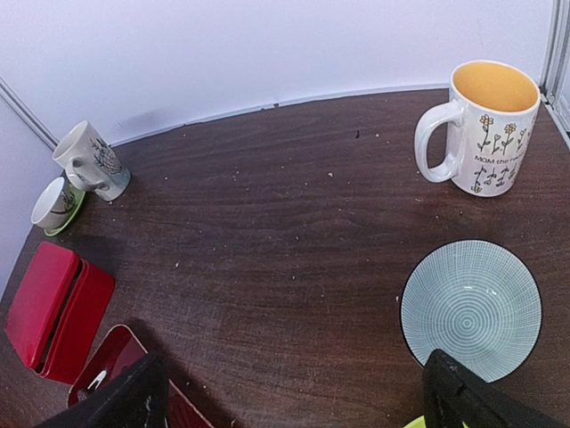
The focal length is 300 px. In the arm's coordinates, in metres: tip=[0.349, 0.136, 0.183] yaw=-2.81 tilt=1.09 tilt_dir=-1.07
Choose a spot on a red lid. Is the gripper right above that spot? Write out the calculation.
Red lid: at (36, 305)
Where the gripper would land: (357, 392)
Gap right in the image ≈ -0.415 m
Gap up in the image ≈ 0.075 m
Image right, in the arm's axes = (cos(yaw), sin(yaw)) = (cos(-2.81), sin(-2.81)) = (-0.946, -0.326)
Image up, in the arm's axes = (-sin(yaw), cos(yaw)) = (0.326, -0.946)
Move = gap right × image right + gap up × image up = -0.415 × (-0.946, -0.326) + 0.075 × (0.326, -0.946) = (0.417, 0.064) m
Goal = tip + move = (0.349, 0.136) + (0.417, 0.064) = (0.766, 0.200) m
Distance to move = √(0.417² + 0.064²) = 0.422 m
Lined up (within 0.02 m)? 0.422 ≥ 0.02, so no
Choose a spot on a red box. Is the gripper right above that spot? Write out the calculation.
Red box: at (64, 293)
Where the gripper would land: (357, 392)
Gap right in the image ≈ -0.350 m
Gap up in the image ≈ 0.095 m
Image right, in the arm's axes = (cos(yaw), sin(yaw)) = (cos(-2.81), sin(-2.81)) = (-0.946, -0.326)
Image up, in the arm's axes = (-sin(yaw), cos(yaw)) = (0.326, -0.946)
Move = gap right × image right + gap up × image up = -0.350 × (-0.946, -0.326) + 0.095 × (0.326, -0.946) = (0.362, 0.024) m
Goal = tip + move = (0.349, 0.136) + (0.362, 0.024) = (0.711, 0.160) m
Distance to move = √(0.362² + 0.024²) = 0.363 m
Lined up (within 0.02 m)? 0.363 ≥ 0.02, so no
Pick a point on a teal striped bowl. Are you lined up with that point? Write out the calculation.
Teal striped bowl: at (472, 307)
Where the gripper would land: (357, 392)
Gap right in the image ≈ 0.108 m
Gap up in the image ≈ 0.052 m
Image right, in the arm's axes = (cos(yaw), sin(yaw)) = (cos(-2.81), sin(-2.81)) = (-0.946, -0.326)
Image up, in the arm's axes = (-sin(yaw), cos(yaw)) = (0.326, -0.946)
Move = gap right × image right + gap up × image up = 0.108 × (-0.946, -0.326) + 0.052 × (0.326, -0.946) = (-0.085, -0.084) m
Goal = tip + move = (0.349, 0.136) + (-0.085, -0.084) = (0.264, 0.052) m
Distance to move = √((-0.085)² + (-0.084)²) = 0.120 m
Lined up (within 0.02 m)? 0.120 ≥ 0.02, so no
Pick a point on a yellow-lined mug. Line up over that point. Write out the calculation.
Yellow-lined mug: at (490, 111)
Where the gripper would land: (357, 392)
Gap right in the image ≈ 0.151 m
Gap up in the image ≈ 0.166 m
Image right, in the arm's axes = (cos(yaw), sin(yaw)) = (cos(-2.81), sin(-2.81)) = (-0.946, -0.326)
Image up, in the arm's axes = (-sin(yaw), cos(yaw)) = (0.326, -0.946)
Move = gap right × image right + gap up × image up = 0.151 × (-0.946, -0.326) + 0.166 × (0.326, -0.946) = (-0.089, -0.206) m
Goal = tip + move = (0.349, 0.136) + (-0.089, -0.206) = (0.260, -0.070) m
Distance to move = √((-0.089)² + (-0.206)²) = 0.224 m
Lined up before the move (within 0.02 m)? 0.224 ≥ 0.02, so no
